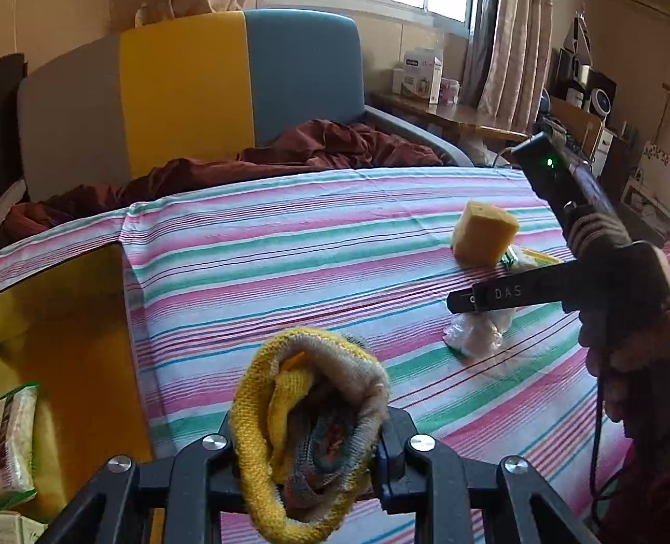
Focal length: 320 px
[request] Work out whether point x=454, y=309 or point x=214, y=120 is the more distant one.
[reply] Point x=214, y=120.
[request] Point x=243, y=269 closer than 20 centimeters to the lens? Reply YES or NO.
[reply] NO.
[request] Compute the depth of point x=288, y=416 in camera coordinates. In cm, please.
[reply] 8.5 centimeters.
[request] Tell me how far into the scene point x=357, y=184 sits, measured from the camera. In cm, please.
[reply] 44.5 centimeters.
